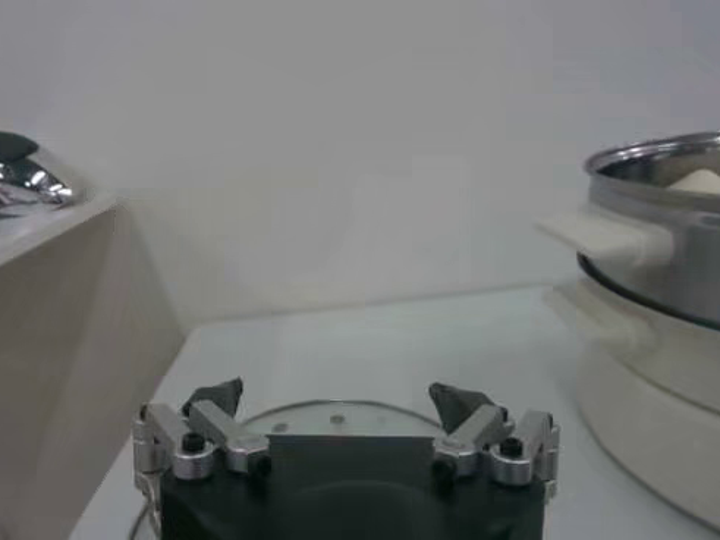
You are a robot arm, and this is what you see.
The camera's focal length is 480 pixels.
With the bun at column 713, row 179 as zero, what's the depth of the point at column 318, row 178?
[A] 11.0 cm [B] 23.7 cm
B
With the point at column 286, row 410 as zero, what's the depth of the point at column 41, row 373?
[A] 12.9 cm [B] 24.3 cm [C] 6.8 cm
B
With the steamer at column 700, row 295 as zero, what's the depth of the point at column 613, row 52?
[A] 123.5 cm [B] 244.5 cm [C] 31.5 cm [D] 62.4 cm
C
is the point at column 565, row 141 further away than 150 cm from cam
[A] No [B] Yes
A
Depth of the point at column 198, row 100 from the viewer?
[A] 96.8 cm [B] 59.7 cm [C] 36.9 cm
B
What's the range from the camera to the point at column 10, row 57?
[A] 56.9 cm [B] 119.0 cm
A
